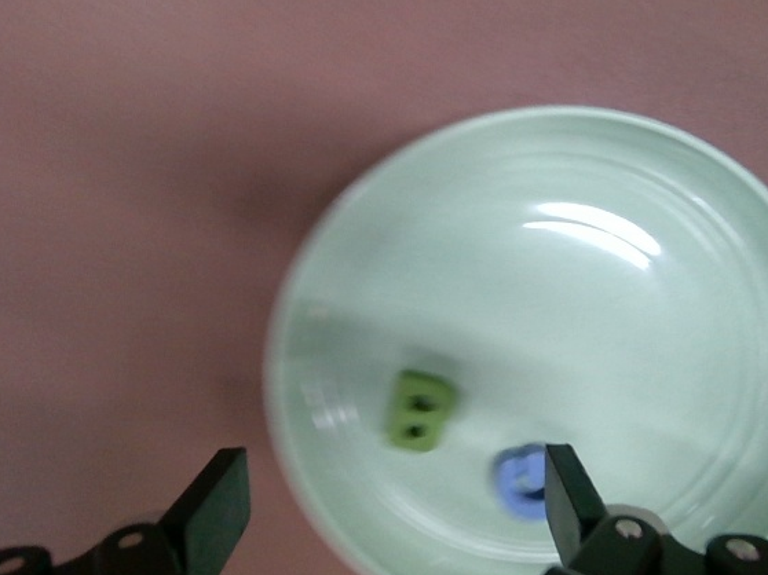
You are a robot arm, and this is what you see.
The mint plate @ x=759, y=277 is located 139 mm from the end effector's fingertips.
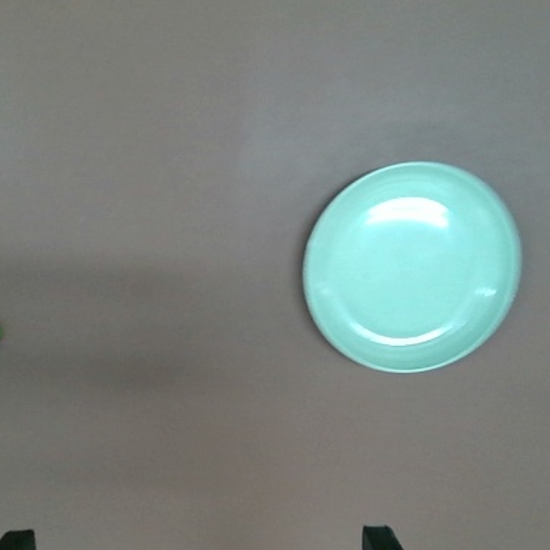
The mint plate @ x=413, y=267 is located 434 mm from the end effector's fingertips.
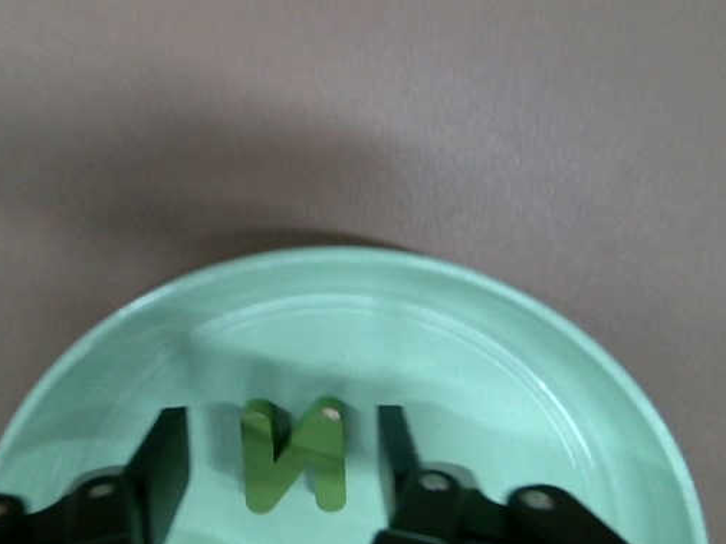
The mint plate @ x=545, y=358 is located 78 mm from the end effector's fingertips.
